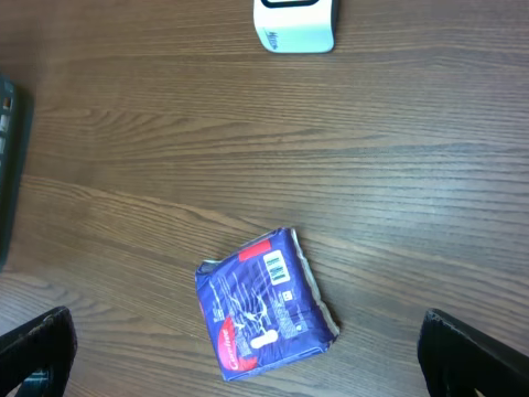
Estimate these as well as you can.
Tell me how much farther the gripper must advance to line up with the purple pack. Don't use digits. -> two hundred millimetres
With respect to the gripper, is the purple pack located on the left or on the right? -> right
